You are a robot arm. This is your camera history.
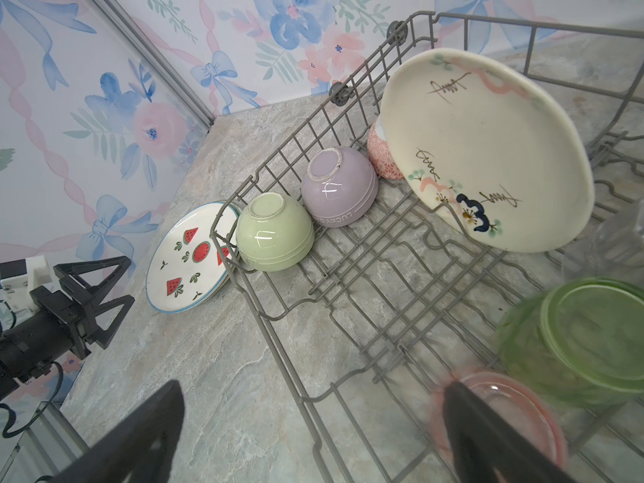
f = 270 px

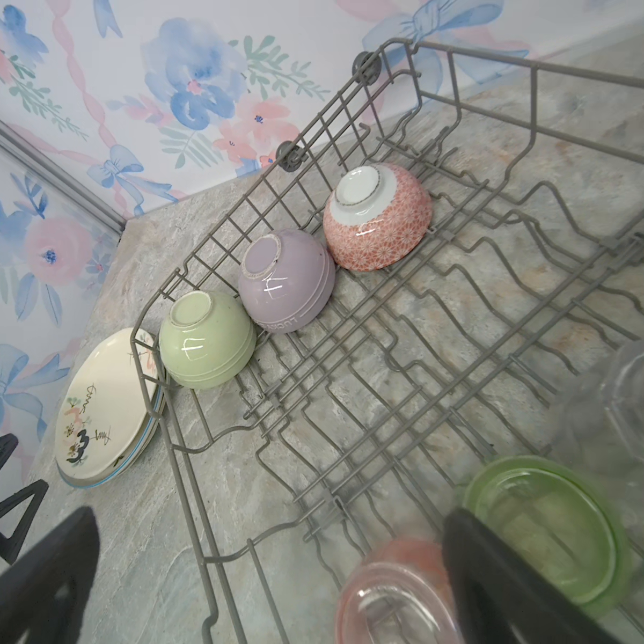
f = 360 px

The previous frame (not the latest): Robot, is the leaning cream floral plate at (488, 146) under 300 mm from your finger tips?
Yes
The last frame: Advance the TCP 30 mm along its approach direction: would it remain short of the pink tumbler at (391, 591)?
Yes
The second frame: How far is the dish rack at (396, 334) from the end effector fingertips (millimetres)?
282 mm
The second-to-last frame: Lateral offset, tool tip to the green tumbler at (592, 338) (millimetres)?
Right: 172 mm
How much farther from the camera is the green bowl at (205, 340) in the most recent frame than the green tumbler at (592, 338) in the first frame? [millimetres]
212 mm
